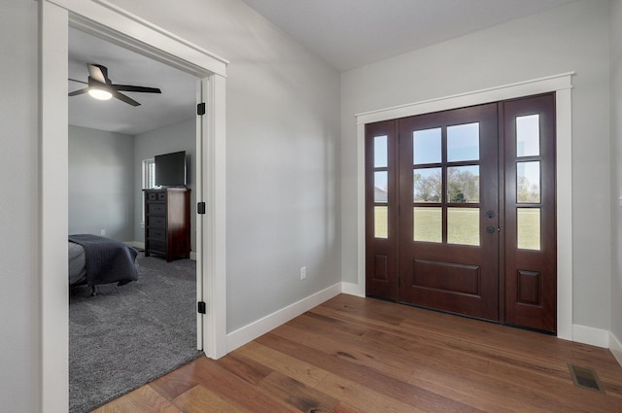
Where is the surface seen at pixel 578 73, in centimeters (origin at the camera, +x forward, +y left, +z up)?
(231, -213, 106)

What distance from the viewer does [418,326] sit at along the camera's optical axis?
2602 mm

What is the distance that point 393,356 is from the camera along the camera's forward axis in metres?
2.11

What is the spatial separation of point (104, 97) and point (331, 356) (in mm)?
3889

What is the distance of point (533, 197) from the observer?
2.50 metres

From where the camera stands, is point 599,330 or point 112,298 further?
point 112,298

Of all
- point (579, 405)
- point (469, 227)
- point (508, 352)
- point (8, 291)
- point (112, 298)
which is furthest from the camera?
point (112, 298)

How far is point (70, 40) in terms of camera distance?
2.84m

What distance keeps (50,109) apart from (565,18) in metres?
3.56

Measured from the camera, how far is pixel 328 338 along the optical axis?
238 cm

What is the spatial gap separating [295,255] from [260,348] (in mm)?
928

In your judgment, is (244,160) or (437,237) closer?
(244,160)

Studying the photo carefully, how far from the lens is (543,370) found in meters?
1.91

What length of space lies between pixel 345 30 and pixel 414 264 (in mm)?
2406

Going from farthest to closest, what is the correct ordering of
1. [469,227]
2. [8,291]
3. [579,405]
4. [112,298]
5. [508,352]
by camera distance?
1. [112,298]
2. [469,227]
3. [508,352]
4. [579,405]
5. [8,291]

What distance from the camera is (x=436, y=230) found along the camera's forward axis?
9.69 ft

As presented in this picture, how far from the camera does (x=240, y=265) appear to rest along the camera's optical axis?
230 centimetres

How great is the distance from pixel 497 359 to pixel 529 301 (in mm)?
774

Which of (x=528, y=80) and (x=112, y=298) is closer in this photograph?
(x=528, y=80)

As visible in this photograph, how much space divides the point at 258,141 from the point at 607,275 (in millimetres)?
2927

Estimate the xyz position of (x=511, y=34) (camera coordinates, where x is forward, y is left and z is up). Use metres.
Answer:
(2.56, -1.77, 1.51)

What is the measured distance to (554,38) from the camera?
7.86 ft

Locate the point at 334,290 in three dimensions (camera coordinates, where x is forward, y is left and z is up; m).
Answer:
(3.46, -0.28, -0.99)
